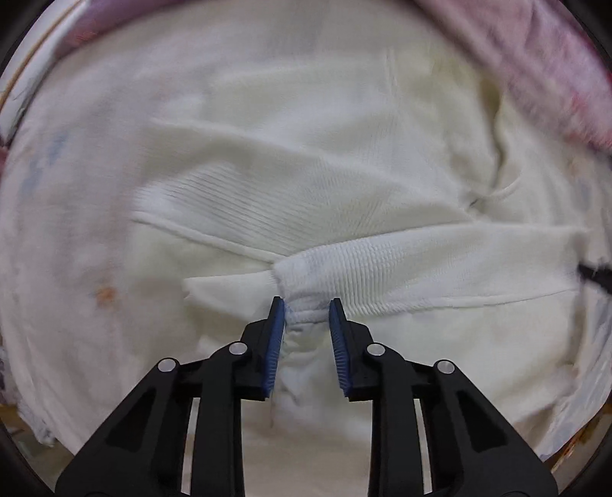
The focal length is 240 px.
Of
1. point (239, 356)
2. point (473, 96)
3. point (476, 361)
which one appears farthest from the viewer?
point (473, 96)

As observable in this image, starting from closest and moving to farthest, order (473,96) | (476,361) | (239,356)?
1. (239,356)
2. (476,361)
3. (473,96)

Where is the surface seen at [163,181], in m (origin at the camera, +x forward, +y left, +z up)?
(0.143, 0.103, 0.046)

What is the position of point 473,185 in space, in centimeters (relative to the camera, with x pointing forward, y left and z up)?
(14.1, -12.7, 4.6)

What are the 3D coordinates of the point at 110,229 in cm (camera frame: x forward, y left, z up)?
(14.5, 16.3, 1.4)

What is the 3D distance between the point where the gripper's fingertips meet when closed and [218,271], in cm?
5.7

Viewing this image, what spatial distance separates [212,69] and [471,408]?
10.94 inches

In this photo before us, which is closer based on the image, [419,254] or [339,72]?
[419,254]

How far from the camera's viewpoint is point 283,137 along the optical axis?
0.467 feet

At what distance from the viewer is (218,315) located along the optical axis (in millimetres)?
128

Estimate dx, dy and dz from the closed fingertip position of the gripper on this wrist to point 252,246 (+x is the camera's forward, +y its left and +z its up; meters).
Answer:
(0.004, 0.031, 0.034)

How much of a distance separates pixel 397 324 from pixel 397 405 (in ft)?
0.260

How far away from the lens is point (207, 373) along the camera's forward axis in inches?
2.50

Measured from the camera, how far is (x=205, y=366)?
0.068 metres

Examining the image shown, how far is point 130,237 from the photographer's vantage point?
141 millimetres

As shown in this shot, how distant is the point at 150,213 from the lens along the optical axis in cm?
13.8

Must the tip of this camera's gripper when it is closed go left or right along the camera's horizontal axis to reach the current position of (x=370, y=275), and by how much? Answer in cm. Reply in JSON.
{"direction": "right", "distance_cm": 3.5}

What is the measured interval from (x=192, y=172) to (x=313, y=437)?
0.197 m

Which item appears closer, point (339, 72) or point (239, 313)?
point (239, 313)

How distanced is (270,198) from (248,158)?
33 millimetres

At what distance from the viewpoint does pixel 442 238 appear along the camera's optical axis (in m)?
0.130

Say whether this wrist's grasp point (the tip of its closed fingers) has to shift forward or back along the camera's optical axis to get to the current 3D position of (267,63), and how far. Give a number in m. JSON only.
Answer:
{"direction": "forward", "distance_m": 0.023}

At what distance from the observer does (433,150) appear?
5.61 inches

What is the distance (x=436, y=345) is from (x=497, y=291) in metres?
0.067

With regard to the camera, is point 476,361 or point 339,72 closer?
point 476,361

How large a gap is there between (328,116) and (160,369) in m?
0.170

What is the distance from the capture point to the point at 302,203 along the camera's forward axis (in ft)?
0.447
